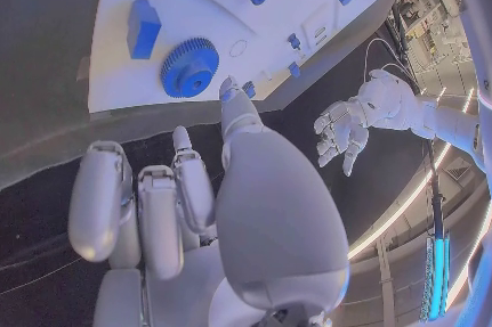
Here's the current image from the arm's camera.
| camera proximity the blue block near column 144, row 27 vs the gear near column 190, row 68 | The blue block. |
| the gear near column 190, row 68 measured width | 5.7 cm. |
